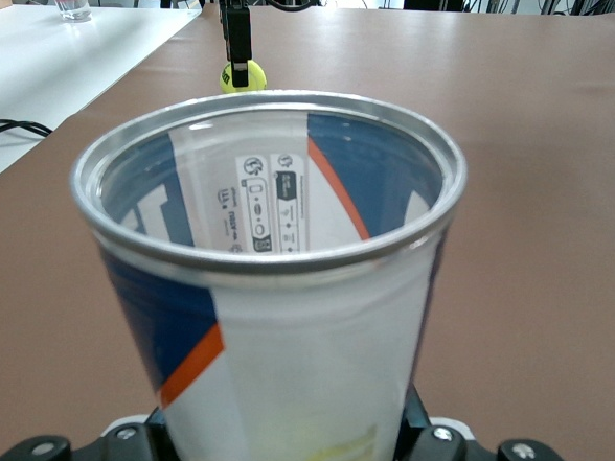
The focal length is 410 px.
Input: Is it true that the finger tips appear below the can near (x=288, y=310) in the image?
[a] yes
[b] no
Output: [a]
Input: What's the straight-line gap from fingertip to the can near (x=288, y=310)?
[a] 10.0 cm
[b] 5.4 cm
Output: [a]
